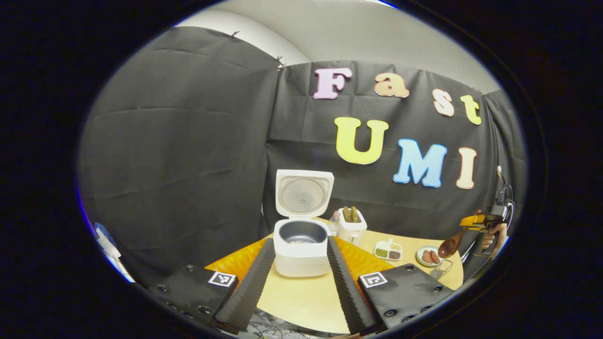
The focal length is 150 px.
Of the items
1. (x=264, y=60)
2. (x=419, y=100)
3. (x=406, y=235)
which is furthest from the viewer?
(x=264, y=60)

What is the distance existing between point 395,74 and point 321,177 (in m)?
1.094

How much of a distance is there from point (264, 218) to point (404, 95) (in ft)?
5.568

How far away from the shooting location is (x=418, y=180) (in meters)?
0.801

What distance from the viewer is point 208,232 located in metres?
0.800

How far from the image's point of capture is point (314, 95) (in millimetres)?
1108

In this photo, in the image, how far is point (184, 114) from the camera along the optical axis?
0.586 m

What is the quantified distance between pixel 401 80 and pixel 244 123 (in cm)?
127.0

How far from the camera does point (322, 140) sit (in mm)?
1095

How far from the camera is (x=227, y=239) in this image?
944 mm

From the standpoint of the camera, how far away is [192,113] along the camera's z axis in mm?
628

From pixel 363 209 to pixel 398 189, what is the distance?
30.4 centimetres

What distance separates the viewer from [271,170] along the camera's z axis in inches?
50.76

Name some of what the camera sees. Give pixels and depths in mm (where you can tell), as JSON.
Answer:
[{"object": "white toaster", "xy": [350, 227], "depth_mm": 666}, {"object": "dark wooden spoon", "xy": [450, 246]}, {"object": "white rice cooker", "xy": [301, 256], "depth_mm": 438}]

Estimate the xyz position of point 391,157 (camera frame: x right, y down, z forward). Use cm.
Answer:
(60.2, -10.6, 88.7)

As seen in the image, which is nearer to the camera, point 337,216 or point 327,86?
point 337,216

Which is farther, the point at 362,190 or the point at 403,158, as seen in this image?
the point at 362,190

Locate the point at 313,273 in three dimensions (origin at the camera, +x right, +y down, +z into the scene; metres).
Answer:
(0.043, 0.457, 0.467)
